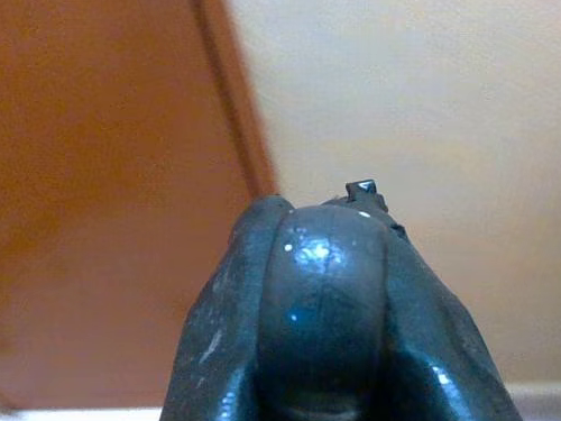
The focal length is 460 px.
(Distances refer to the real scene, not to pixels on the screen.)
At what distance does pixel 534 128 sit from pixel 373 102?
183 millimetres

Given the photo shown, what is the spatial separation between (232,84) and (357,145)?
16.5cm

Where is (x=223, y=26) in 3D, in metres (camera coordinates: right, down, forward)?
(-0.061, -0.198, 0.478)

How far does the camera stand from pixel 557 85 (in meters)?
0.471

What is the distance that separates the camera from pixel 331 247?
0.061 meters

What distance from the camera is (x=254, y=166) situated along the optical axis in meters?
0.590

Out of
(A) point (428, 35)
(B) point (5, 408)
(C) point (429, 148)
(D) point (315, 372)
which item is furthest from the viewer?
(B) point (5, 408)

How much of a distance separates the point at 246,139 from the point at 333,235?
513 mm

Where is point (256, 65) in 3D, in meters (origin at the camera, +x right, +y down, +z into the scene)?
(-0.027, -0.164, 0.505)

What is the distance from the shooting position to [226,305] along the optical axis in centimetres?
6.4

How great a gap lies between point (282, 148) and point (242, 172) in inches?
2.55

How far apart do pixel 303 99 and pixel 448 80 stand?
0.524ft

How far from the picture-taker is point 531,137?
51.0 centimetres

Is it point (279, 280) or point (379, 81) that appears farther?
point (379, 81)

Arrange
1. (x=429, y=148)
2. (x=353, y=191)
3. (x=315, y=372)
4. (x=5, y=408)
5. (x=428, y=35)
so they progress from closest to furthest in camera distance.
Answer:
(x=315, y=372) → (x=353, y=191) → (x=428, y=35) → (x=429, y=148) → (x=5, y=408)

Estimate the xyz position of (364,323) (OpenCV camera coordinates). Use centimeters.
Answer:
(1.1, 1.4, 5.8)

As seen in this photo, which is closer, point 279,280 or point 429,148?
point 279,280

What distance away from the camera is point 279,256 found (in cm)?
6.3

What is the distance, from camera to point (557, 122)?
496 mm

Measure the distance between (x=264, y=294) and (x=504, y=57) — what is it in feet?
1.613

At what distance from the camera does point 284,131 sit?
0.554 m

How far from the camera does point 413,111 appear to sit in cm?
51.0

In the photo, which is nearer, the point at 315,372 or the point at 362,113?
the point at 315,372
